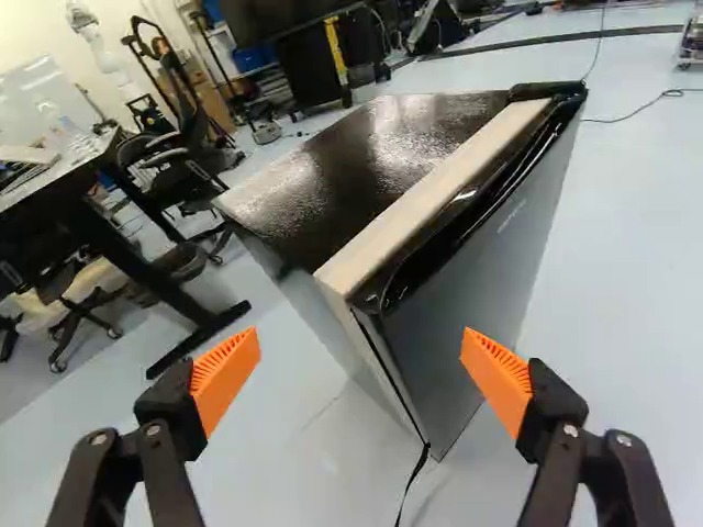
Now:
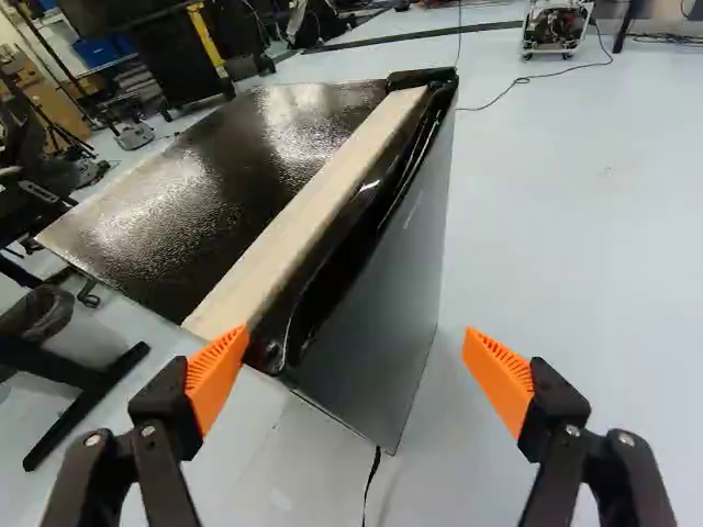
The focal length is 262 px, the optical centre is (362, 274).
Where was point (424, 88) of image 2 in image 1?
[547, 100]
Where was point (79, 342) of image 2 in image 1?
[204, 289]
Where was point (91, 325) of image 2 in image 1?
[214, 279]
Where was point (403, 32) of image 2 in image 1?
[533, 36]
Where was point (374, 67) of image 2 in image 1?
[494, 74]
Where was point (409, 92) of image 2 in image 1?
[530, 104]
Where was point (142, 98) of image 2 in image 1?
[275, 101]
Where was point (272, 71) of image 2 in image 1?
[388, 78]
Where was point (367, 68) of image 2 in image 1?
[487, 75]
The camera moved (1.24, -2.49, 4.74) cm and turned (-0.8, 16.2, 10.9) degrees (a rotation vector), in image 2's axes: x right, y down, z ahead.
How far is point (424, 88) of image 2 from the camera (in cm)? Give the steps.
In image 1: (547, 100)
Lens distortion: small
With the camera's turn undone = (547, 100) rotated by (0.8, -16.2, -10.9) degrees = (423, 95)
Disparity in y = 95 - 88 = 7 px, too small to triangulate
Depth ≈ 36.7 cm
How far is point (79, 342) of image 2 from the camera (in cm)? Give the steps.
In image 1: (204, 289)
Lens distortion: too large to triangulate
Depth ≈ 96.7 cm
